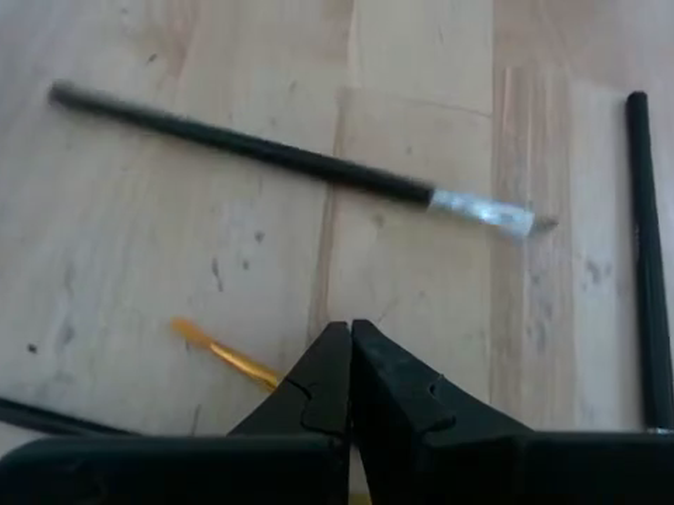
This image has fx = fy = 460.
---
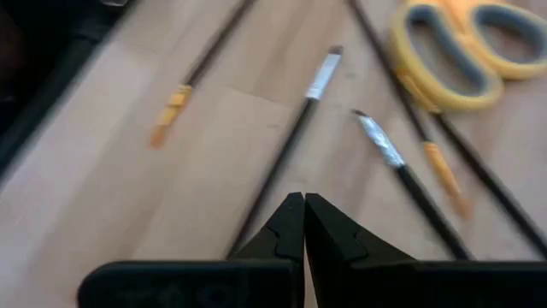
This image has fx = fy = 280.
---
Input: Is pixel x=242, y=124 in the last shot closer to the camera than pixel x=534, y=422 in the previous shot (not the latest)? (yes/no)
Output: no
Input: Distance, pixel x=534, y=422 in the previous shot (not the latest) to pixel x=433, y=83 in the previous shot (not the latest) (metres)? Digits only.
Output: 0.100
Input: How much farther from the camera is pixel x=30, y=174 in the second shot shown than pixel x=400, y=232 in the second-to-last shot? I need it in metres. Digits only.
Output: 0.024
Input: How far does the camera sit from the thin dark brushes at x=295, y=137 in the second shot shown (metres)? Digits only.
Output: 0.143
